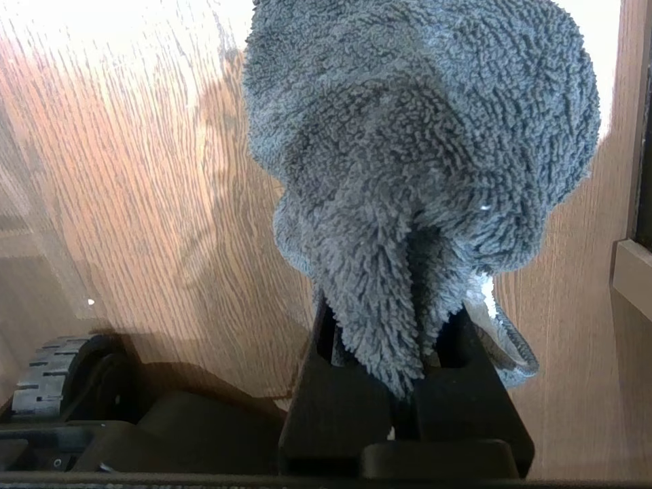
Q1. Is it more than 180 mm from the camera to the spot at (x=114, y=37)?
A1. yes

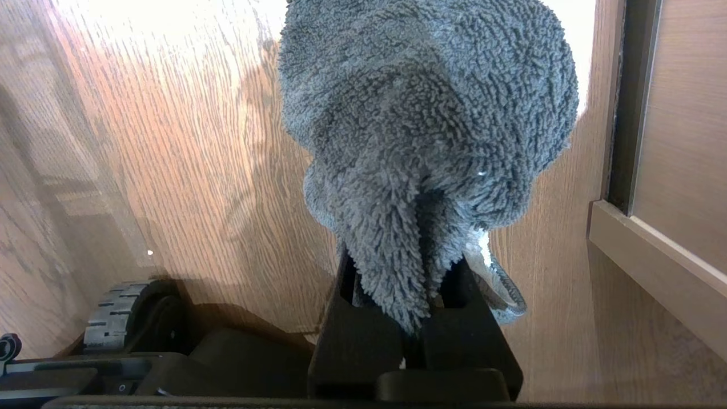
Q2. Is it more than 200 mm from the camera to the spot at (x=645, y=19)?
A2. yes

